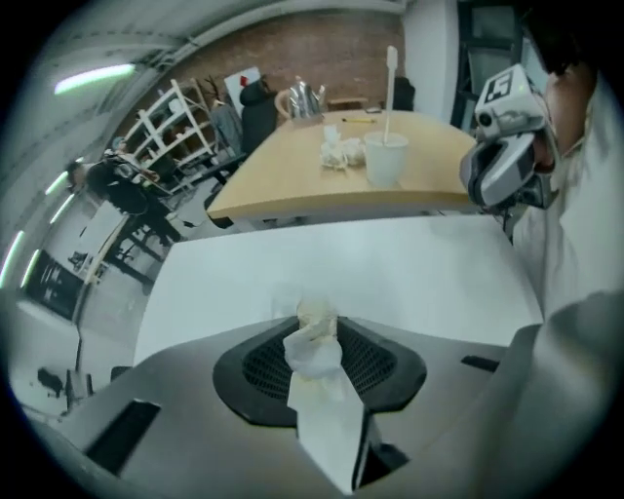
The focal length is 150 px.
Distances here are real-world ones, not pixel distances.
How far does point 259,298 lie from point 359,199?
0.219m

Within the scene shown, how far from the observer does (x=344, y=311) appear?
131 mm

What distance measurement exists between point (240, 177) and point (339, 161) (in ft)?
0.887

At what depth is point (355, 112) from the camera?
2.310 feet

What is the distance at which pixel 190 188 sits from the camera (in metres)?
2.558

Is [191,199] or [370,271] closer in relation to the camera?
[370,271]

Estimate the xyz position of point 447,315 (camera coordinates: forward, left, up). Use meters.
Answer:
(0.107, -0.127, -0.066)

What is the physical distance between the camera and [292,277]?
161mm

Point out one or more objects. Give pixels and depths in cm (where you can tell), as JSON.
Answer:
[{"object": "light wooden desk", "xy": [292, 185], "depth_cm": 27.9}, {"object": "white paper cup", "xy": [386, 160], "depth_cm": 19.6}, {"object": "white sleeve", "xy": [585, 204]}, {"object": "white crumpled tissue", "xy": [322, 400]}, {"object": "flat white desk", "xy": [322, 263], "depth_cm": 16.5}]

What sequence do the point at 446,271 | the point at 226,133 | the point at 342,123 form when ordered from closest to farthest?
the point at 446,271 < the point at 342,123 < the point at 226,133

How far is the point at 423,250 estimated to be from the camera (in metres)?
0.150

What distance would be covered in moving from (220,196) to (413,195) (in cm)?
42.3

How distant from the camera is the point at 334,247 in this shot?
174 millimetres

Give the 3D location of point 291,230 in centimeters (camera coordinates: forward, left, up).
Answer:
(20.1, 3.4, 2.3)

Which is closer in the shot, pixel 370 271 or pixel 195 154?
pixel 370 271

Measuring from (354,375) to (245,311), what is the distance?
0.408 feet

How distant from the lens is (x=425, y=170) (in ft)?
0.824

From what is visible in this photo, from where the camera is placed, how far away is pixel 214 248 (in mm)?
210
